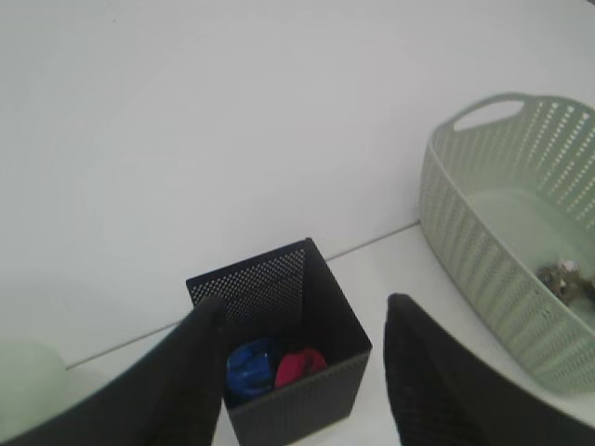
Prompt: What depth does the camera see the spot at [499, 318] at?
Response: 11.9 inches

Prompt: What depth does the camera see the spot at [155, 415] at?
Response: 2.7 inches

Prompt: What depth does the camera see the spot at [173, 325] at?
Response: 12.9 inches

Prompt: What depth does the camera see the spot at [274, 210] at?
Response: 15.6 inches

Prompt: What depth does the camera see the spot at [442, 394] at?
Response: 3.1 inches

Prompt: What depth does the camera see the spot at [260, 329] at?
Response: 11.8 inches

